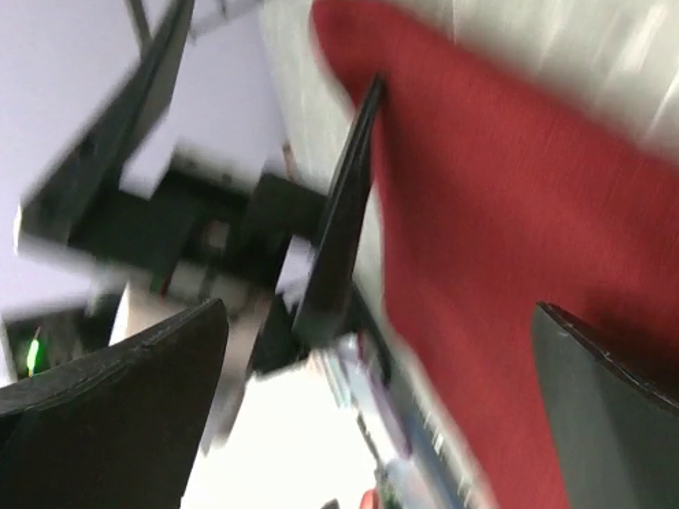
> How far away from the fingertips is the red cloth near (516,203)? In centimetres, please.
around 5.7 centimetres
